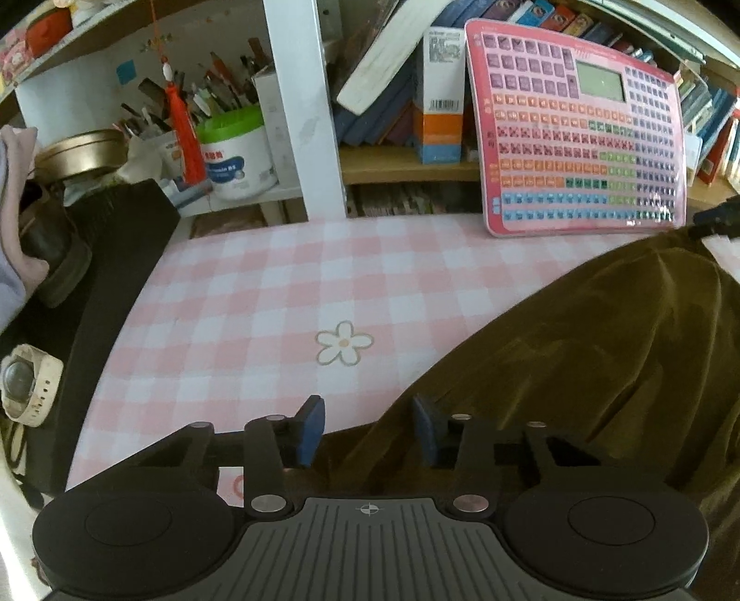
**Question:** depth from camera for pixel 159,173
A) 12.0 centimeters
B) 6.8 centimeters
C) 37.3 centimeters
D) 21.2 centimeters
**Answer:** C

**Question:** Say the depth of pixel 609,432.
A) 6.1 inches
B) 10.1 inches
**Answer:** A

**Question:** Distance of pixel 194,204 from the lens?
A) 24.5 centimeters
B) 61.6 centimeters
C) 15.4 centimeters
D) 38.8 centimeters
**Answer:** D

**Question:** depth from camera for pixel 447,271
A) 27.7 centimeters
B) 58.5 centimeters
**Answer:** A

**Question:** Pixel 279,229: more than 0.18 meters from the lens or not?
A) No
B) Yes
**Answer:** B

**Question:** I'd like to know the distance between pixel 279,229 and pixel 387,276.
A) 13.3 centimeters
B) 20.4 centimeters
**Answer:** A

